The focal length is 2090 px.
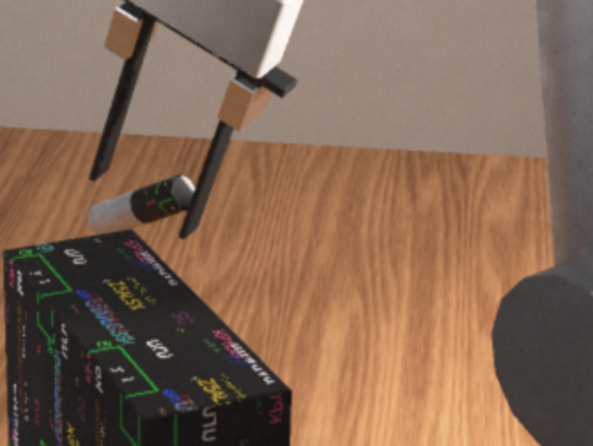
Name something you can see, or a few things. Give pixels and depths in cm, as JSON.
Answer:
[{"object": "battery", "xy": [142, 206], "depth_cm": 119.1}]

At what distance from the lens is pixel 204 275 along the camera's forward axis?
135.5 centimetres

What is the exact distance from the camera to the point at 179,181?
1.18 m

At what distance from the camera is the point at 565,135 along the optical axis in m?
0.89

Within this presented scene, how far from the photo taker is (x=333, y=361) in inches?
49.17

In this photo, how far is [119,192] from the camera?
1.48 meters

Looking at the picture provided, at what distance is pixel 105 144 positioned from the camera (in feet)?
3.89

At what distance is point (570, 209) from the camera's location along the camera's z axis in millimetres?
900
